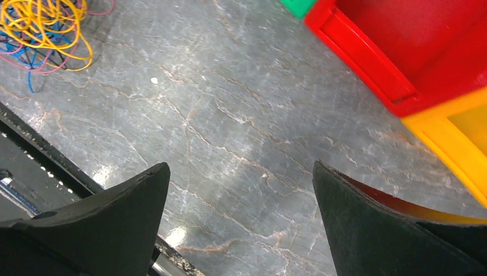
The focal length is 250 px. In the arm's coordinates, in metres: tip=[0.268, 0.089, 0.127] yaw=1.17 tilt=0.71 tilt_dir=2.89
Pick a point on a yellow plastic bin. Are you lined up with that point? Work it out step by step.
Yellow plastic bin: at (448, 126)
Going straight down, the gripper lands at: (255, 134)
Error right in the picture ≈ 0.158 m
Error up in the picture ≈ 0.018 m
Picture right, in the arm's axes = (cos(yaw), sin(yaw)) = (cos(1.17), sin(1.17)) = (0.390, 0.921)
Picture up, in the arm's axes = (-sin(yaw), cos(yaw)) = (-0.921, 0.390)
Move = error right × picture right + error up × picture up = 0.158 × (0.390, 0.921) + 0.018 × (-0.921, 0.390) = (0.045, 0.153) m
New position = tip + move = (0.268, 0.089) + (0.045, 0.153) = (0.313, 0.242) m
Distance to move = √(0.045² + 0.153²) = 0.159 m
Lined up (within 0.02 m)? 0.159 ≥ 0.02, so no
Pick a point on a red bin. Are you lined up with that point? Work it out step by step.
Red bin: at (410, 43)
Going straight down, the gripper lands at: (255, 134)
Error right in the picture ≈ 0.142 m
Error up in the picture ≈ 0.087 m
Picture right, in the arm's axes = (cos(yaw), sin(yaw)) = (cos(1.17), sin(1.17)) = (0.390, 0.921)
Picture up, in the arm's axes = (-sin(yaw), cos(yaw)) = (-0.921, 0.390)
Move = error right × picture right + error up × picture up = 0.142 × (0.390, 0.921) + 0.087 × (-0.921, 0.390) = (-0.025, 0.165) m
New position = tip + move = (0.268, 0.089) + (-0.025, 0.165) = (0.243, 0.254) m
Distance to move = √((-0.025)² + 0.165²) = 0.167 m
Lined up (within 0.02 m)? 0.167 ≥ 0.02, so no
